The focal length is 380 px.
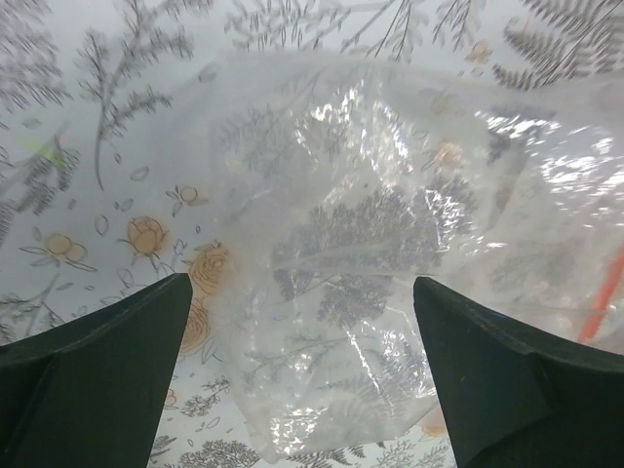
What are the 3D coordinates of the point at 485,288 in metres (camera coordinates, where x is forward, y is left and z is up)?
(0.267, -0.127, -0.035)

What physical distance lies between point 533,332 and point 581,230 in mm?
235

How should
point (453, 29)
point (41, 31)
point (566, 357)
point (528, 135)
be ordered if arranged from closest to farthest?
point (566, 357)
point (41, 31)
point (453, 29)
point (528, 135)

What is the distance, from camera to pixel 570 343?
0.269 ft

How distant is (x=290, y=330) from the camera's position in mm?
234

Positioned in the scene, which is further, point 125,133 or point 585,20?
point 585,20

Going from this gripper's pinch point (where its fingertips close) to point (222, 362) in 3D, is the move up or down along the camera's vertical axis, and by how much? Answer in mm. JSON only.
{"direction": "down", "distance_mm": 57}

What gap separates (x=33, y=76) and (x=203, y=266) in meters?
0.109

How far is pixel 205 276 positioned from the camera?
0.204 meters

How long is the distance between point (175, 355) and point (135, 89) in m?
0.110

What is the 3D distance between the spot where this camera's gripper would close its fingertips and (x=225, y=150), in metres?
0.076

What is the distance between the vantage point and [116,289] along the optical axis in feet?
0.633

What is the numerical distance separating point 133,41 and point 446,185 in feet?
0.574

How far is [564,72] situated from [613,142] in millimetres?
71

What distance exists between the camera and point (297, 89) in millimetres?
179

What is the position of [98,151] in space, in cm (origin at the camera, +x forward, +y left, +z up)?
(16.6, 9.0, 3.8)

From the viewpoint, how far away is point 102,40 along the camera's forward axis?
15.0 cm

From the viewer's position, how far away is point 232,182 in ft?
0.616

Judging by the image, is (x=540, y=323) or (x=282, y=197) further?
(x=540, y=323)

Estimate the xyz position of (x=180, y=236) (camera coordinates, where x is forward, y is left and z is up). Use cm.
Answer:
(19.1, 6.2, 0.1)

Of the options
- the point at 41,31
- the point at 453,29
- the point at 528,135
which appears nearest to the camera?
the point at 41,31

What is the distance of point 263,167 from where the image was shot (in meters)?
0.189

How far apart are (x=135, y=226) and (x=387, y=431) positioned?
0.813ft

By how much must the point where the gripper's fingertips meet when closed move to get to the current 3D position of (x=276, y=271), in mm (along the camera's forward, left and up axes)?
(66, 14, -1)

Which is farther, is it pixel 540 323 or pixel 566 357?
pixel 540 323

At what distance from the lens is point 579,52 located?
213 mm

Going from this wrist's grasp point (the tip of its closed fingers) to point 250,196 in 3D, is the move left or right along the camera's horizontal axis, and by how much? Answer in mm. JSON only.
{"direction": "left", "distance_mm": 26}
